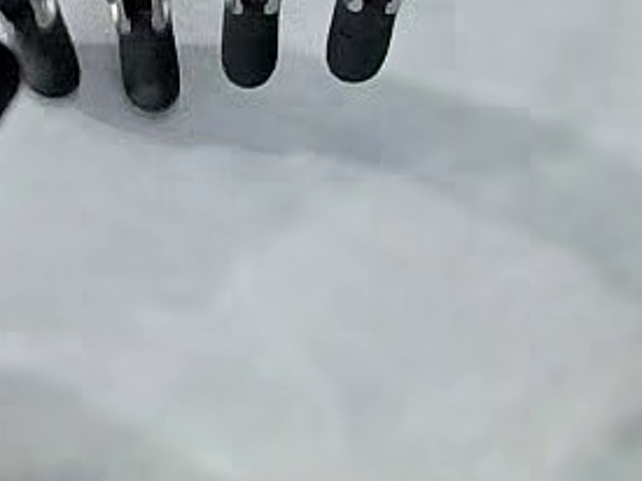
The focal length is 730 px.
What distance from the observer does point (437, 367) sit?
338 millimetres

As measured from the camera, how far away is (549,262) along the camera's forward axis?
342 millimetres

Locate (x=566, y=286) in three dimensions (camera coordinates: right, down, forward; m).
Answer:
(0.108, 0.019, 0.361)

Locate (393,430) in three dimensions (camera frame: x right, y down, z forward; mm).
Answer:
(30, 83, 345)

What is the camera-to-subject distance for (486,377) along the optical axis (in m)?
0.366

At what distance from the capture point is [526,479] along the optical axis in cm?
45.6

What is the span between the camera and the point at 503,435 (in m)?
0.410

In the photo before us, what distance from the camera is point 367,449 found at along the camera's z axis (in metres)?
0.343

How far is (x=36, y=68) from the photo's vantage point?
0.157m

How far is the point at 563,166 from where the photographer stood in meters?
0.309

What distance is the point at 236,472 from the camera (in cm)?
29.7
